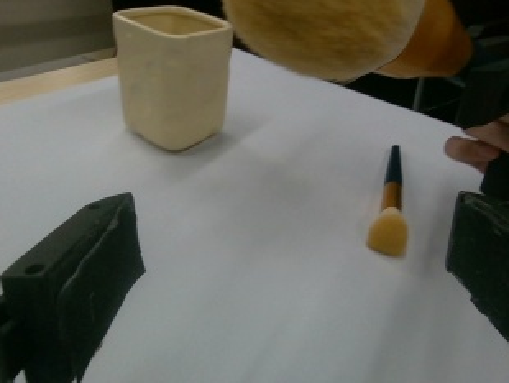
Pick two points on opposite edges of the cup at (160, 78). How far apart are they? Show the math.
True span ≈ 9.6 cm
Edge pixels: (119, 78), (227, 78)
Span in the image = 227 − 119 = 108 px
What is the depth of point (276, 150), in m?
0.368
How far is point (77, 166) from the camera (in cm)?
30.1
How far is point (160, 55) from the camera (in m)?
0.278
